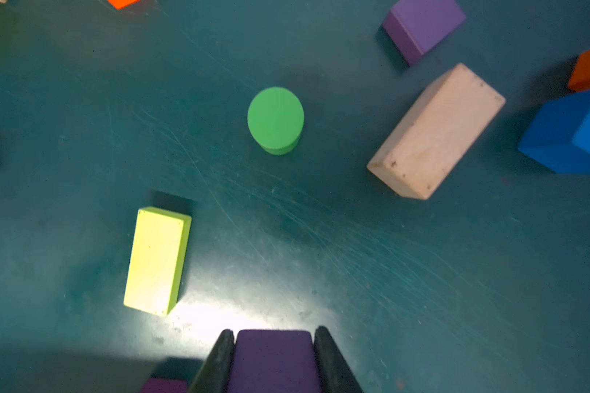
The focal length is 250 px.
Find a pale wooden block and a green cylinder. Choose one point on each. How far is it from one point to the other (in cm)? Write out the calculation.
Pale wooden block: at (436, 131), depth ≈ 12.3 cm
Green cylinder: at (275, 119), depth ≈ 12.7 cm
Difference across the image ≈ 8.1 cm
Depth difference = 12.7 − 12.3 = 0.4 cm
Total distance = √(difference across the image² + depth difference²) = √(8.1² + 0.4²) = 8.1 cm
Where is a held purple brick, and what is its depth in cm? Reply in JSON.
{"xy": [273, 374], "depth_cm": 7.2}
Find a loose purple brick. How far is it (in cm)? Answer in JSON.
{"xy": [421, 27], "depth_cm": 13.4}
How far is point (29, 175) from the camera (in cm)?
17.1
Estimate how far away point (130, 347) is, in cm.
17.4
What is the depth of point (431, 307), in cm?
15.7
